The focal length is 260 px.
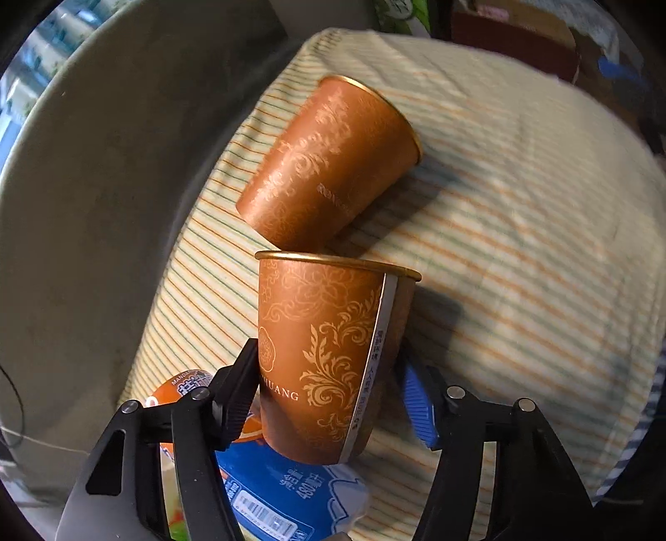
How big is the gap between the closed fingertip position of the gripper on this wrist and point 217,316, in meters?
0.085

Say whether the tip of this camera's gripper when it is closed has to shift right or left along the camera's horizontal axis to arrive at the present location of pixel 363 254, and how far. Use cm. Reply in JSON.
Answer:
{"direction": "right", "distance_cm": 2.0}

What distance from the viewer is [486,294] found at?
0.386 feet

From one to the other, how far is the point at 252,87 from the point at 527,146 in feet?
0.922

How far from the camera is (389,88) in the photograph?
159mm

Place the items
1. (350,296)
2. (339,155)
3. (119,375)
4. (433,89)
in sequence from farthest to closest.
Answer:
1. (119,375)
2. (433,89)
3. (339,155)
4. (350,296)

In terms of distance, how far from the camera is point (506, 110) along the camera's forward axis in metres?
0.128

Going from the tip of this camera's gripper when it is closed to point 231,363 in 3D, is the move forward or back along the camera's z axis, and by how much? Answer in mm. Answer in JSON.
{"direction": "forward", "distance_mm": 26}

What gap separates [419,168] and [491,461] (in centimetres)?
18.3

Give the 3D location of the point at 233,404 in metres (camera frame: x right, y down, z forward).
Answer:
(-0.031, 0.042, 0.072)

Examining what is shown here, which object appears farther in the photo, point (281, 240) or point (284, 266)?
point (281, 240)

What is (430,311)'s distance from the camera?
126 millimetres

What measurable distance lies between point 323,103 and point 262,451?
16.3 cm

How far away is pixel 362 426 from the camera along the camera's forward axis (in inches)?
3.41

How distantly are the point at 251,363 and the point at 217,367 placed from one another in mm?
87

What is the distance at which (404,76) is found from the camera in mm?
158

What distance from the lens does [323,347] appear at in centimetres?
7.7

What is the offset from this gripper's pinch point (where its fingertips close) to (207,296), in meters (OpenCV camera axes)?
(-0.088, -0.020, 0.042)

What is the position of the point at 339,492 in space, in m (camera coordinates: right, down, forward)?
(0.005, 0.097, 0.085)

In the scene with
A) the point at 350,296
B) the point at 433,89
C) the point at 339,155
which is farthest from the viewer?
the point at 433,89

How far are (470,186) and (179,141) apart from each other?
0.258 meters

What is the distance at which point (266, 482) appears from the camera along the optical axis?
84 millimetres

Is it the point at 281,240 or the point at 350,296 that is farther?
the point at 281,240

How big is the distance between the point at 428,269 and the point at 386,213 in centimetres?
4.1

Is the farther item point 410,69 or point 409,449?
point 410,69

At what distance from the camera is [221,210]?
184 millimetres

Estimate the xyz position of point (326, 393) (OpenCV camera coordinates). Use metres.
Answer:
(-0.001, 0.039, 0.079)
